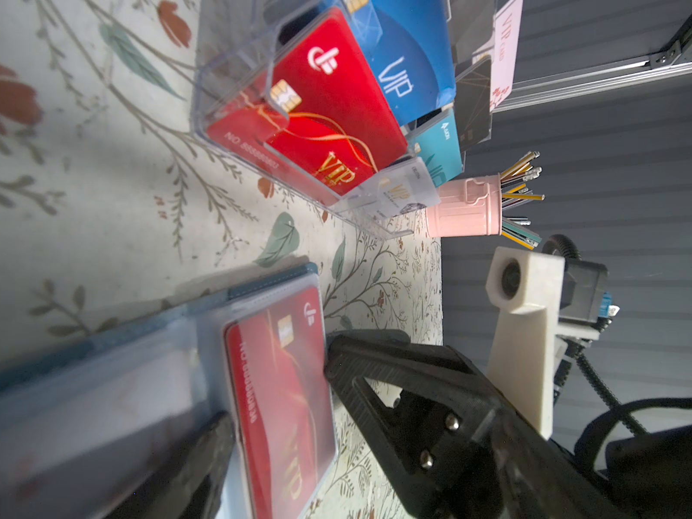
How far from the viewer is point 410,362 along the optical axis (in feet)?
0.469

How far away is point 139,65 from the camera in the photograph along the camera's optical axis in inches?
3.37

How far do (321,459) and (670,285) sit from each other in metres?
0.730

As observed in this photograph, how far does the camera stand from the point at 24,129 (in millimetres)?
65

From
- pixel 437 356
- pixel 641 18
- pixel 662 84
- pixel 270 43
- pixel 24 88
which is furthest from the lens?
pixel 662 84

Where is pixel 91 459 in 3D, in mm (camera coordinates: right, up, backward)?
(-61, -45, -73)

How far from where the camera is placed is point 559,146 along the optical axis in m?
0.610

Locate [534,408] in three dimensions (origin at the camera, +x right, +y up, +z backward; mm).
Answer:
(95, -70, -141)

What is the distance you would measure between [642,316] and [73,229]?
2.608 feet

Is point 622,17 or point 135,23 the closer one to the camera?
point 135,23

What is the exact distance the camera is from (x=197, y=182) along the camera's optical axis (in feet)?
0.333

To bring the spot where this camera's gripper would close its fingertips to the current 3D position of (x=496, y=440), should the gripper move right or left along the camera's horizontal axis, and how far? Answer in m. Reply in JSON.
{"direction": "right", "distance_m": 0.043}

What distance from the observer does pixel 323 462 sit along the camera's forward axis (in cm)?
14.4

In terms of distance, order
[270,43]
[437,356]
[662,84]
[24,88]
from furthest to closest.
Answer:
1. [662,84]
2. [437,356]
3. [270,43]
4. [24,88]

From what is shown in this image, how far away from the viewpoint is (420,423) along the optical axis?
15.4 cm

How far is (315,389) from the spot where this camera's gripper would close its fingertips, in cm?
5.0

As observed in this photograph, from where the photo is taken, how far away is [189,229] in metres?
0.098

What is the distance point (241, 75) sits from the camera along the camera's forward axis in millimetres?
93

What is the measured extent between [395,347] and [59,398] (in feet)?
0.408

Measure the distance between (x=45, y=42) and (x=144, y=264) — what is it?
0.050 metres

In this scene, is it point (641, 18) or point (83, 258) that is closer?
point (83, 258)

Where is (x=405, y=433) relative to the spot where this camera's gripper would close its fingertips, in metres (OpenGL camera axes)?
(0.028, -0.035, -0.059)

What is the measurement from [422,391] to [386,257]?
16.5 cm

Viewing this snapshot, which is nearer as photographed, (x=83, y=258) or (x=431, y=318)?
(x=83, y=258)

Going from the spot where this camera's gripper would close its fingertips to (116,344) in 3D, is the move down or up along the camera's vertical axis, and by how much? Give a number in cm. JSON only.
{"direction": "up", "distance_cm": 3.0}

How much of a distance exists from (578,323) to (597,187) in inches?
24.23

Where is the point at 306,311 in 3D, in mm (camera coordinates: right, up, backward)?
(-18, -22, -136)
